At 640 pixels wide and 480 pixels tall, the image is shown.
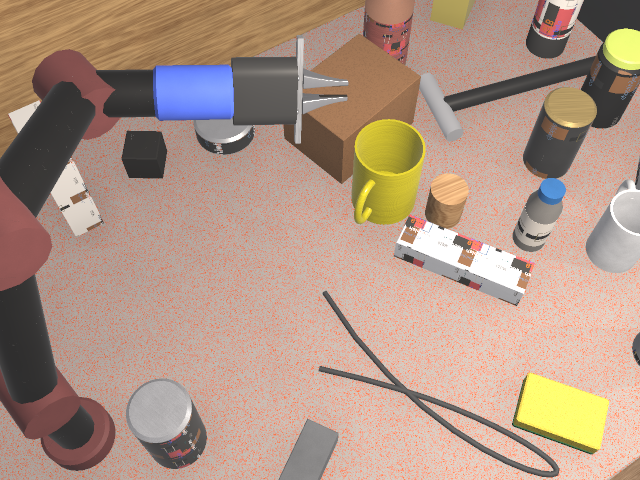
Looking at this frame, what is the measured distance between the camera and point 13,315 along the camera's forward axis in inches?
22.10

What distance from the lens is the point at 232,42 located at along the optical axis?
1.304m

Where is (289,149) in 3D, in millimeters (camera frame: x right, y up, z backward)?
(-43, 129, -1048)

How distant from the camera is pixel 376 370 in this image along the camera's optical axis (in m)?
0.885

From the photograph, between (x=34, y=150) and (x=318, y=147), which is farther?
(x=318, y=147)

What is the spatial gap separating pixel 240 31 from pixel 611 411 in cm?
86.1

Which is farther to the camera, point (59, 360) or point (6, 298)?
point (59, 360)

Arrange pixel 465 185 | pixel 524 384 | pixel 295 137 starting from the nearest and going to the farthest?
pixel 295 137, pixel 524 384, pixel 465 185

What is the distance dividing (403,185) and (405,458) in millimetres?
324

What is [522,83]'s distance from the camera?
42.44 inches

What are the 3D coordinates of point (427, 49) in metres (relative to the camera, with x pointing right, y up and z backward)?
(0.167, 0.296, -1.143)

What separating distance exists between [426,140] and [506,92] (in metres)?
0.141

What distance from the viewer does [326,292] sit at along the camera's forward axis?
0.929m

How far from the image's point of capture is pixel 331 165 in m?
1.003

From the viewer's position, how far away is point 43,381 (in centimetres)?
65.6

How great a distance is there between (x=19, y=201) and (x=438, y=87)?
0.705 metres

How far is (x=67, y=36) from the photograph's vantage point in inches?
43.33
